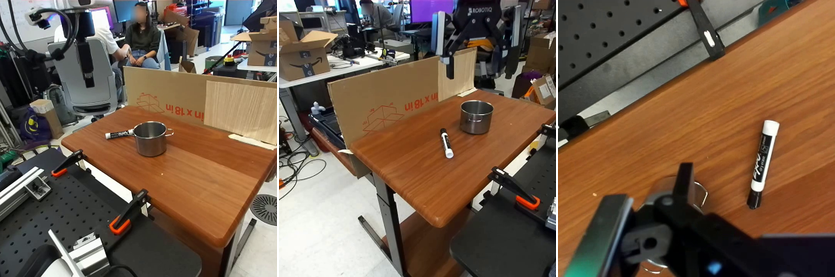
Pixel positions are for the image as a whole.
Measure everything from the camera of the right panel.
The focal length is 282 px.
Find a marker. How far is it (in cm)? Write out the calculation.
Position in the image: (763, 158)
Edge pixels: (750, 208), (772, 120)
Size in pixels = √((772 − 750)² + (208 − 120)²) = 91 px
Physical size ≈ 12.4 cm
Depth = focal length × physical size / size in pixels = 282 × 12.4 / 91 = 38.4 cm
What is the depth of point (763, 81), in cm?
34.7
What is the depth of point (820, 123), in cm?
35.9
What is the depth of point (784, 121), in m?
0.360
